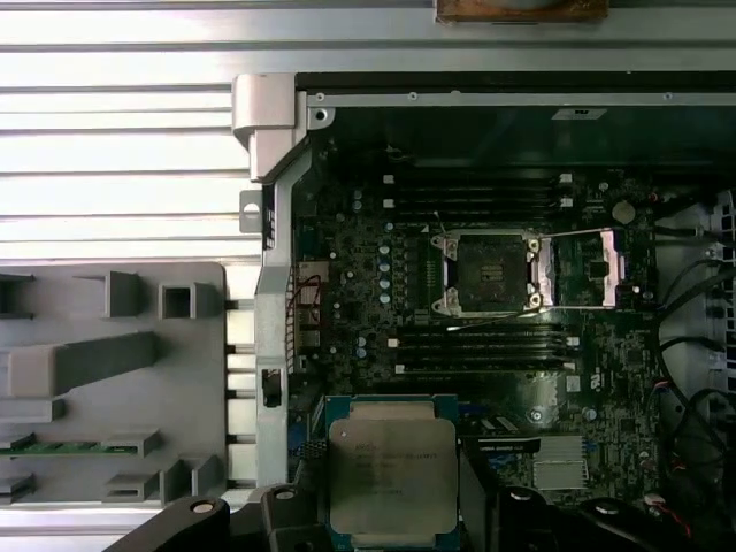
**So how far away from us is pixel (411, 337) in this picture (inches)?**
15.2 in.

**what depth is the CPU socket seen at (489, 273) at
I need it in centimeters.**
38.8 cm.

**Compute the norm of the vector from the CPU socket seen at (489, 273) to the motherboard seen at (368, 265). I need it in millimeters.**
103 mm.

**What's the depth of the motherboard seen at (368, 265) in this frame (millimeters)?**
389 mm.

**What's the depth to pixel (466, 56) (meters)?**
0.420 m.

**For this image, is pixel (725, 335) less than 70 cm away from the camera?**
Yes.

